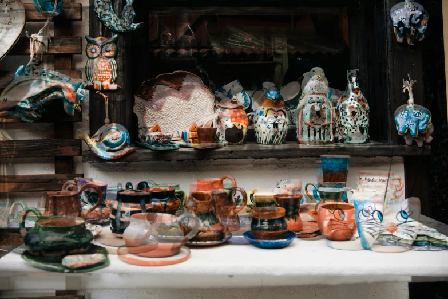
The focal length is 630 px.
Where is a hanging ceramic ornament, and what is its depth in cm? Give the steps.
Location: (413, 119)
Endpoints: (404, 79), (420, 146)
Apparent size = sqrt((420 - 404)^2 + (146 - 79)^2) = 69 px
True size: about 16.3 cm
Distance from the camera = focal length * true size / apparent size = 630 * 16.3 / 69 = 148.8 cm
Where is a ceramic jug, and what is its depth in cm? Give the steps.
Location: (56, 235)
Endpoints: (21, 231), (92, 239)
Apparent size = sqrt((92 - 21)^2 + (239 - 231)^2) = 71 px
True size: about 12.9 cm
Distance from the camera = focal length * true size / apparent size = 630 * 12.9 / 71 = 114.5 cm
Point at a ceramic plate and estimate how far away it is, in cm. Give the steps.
Location: (59, 265)
Endpoints: (27, 262), (108, 260)
Apparent size = sqrt((108 - 27)^2 + (262 - 260)^2) = 81 px
True size: about 14.4 cm
Distance from the camera = focal length * true size / apparent size = 630 * 14.4 / 81 = 112.0 cm
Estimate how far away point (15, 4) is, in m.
1.522
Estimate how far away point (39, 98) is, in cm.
143.6
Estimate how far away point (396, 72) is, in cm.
152.9
